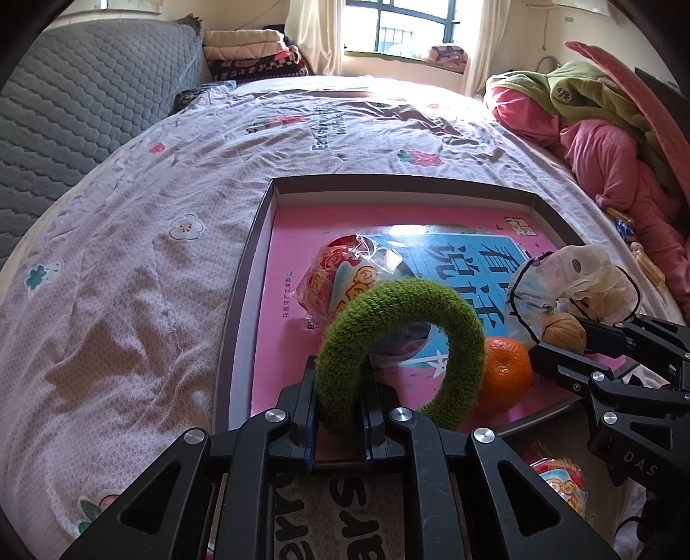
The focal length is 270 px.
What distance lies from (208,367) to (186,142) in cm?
42.9

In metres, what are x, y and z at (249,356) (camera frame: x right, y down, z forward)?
(-0.050, 0.033, 0.137)

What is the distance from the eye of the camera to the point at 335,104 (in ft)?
1.645

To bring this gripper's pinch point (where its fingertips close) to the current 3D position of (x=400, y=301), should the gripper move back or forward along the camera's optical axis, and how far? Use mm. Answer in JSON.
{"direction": "back", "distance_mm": 42}

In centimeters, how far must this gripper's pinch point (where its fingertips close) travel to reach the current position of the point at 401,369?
3.4

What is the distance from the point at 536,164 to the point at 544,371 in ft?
1.724

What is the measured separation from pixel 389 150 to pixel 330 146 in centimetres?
8.6

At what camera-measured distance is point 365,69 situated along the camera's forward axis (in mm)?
1879

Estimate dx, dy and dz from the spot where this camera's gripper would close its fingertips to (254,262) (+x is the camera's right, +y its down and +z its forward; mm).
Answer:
(-57, -57, 38)

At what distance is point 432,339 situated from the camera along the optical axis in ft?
0.490

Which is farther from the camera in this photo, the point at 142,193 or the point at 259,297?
the point at 142,193

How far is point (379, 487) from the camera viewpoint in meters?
0.098

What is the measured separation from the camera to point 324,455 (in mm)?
99

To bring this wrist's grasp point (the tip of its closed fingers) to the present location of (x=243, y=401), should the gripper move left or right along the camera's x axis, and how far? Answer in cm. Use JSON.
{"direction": "left", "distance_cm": 4.7}

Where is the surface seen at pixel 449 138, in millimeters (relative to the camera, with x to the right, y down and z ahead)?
(210, -307, 421)

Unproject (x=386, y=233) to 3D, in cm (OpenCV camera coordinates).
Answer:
(3.8, -5.2, 21.6)

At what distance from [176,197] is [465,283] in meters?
0.295

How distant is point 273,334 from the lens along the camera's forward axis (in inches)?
5.91

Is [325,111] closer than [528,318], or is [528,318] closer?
[528,318]

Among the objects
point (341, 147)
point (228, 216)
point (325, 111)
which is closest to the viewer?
point (228, 216)

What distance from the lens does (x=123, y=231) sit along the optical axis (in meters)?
0.200

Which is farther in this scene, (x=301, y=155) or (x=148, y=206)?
(x=301, y=155)

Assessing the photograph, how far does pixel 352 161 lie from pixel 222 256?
0.212 meters

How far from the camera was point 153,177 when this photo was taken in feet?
0.911

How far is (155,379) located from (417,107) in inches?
29.73

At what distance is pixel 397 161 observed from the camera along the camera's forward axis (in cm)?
32.0

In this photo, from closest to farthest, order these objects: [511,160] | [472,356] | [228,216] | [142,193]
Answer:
[472,356], [228,216], [142,193], [511,160]
